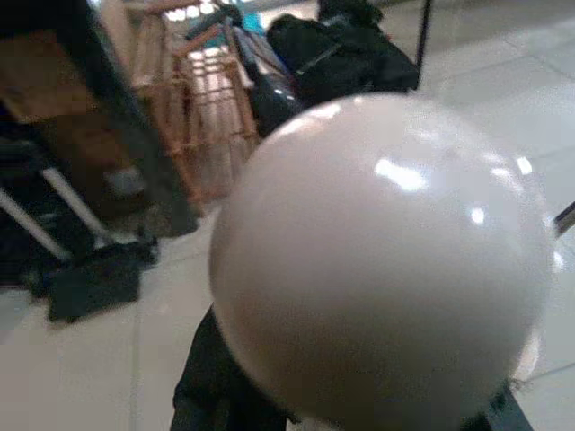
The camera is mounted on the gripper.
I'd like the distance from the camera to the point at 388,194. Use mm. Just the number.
43

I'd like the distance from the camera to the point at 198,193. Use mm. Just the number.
1085

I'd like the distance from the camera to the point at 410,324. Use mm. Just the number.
42

